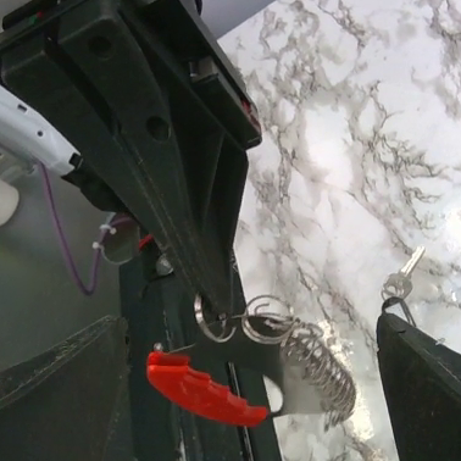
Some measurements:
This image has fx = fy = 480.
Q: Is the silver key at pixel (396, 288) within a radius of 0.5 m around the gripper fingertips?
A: yep
